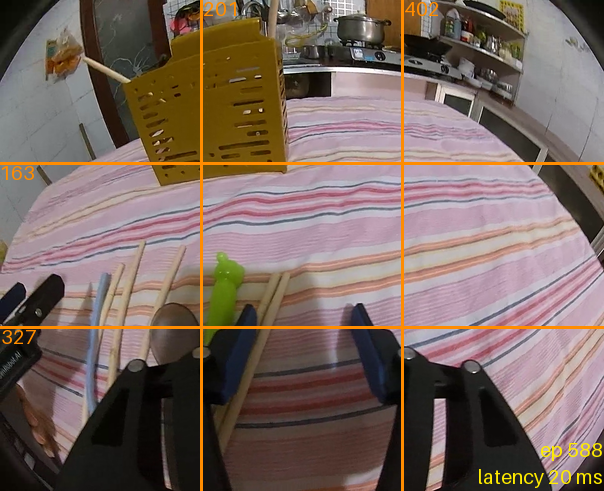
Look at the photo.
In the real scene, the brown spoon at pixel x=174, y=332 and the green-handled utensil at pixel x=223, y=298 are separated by 37 millimeters, point to point.
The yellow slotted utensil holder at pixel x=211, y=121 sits 178 millimeters from the camera.
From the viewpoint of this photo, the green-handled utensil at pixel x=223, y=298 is 127 millimeters away.
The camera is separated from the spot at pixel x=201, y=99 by 160 millimeters.
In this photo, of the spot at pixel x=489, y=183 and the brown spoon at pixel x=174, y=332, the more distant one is the spot at pixel x=489, y=183.
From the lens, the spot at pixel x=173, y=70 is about 133 millimeters away.
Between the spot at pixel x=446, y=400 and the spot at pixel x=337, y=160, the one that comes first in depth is the spot at pixel x=446, y=400.
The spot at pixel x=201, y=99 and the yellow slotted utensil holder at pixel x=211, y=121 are 24 millimeters apart.
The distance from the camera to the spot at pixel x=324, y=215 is 176 millimeters.
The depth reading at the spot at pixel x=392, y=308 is 128 millimeters.
